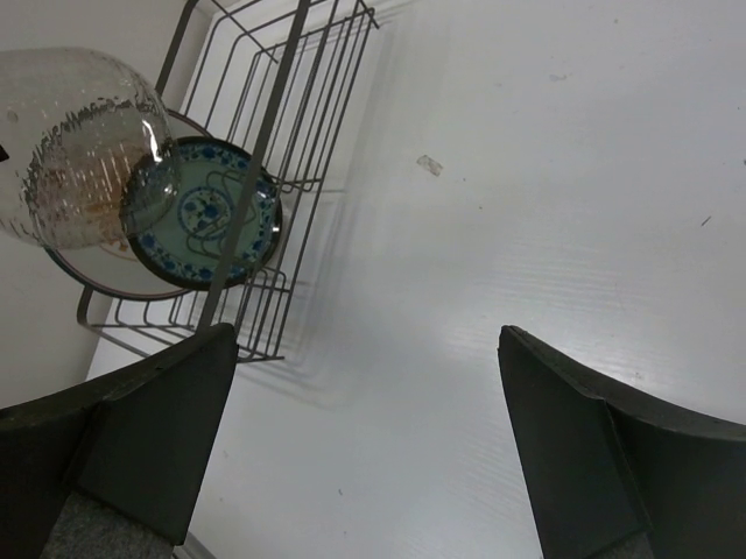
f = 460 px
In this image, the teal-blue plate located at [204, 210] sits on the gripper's left.
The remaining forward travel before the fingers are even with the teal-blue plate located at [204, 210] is 258 millimetres.
